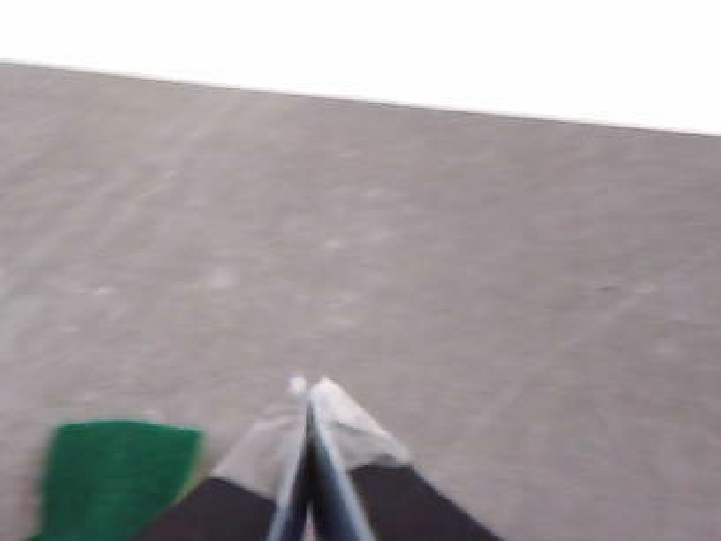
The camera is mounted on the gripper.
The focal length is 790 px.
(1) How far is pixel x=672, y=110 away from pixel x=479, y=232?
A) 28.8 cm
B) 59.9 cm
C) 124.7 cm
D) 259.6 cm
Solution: A
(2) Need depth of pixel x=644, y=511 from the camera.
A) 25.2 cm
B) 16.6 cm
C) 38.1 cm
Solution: C
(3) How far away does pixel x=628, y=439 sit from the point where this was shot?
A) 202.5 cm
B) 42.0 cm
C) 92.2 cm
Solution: B
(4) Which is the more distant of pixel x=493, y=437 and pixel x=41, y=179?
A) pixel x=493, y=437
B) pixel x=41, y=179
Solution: B
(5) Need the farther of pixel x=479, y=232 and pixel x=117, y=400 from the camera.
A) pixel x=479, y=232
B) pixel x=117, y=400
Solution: A
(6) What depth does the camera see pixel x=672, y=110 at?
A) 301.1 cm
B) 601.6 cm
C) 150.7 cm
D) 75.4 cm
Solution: D
